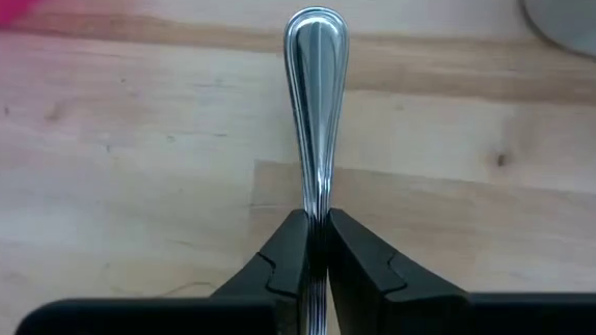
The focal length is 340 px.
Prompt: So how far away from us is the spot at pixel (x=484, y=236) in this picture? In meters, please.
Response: It's about 0.129 m away.

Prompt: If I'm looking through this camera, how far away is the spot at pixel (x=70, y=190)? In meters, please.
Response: It's about 0.137 m away.

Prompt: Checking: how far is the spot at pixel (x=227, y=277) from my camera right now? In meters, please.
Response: Depth: 0.132 m.

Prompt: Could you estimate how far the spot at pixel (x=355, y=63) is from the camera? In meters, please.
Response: Somewhere near 0.135 m.

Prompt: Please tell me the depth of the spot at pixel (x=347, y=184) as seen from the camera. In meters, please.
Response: 0.132 m or so.

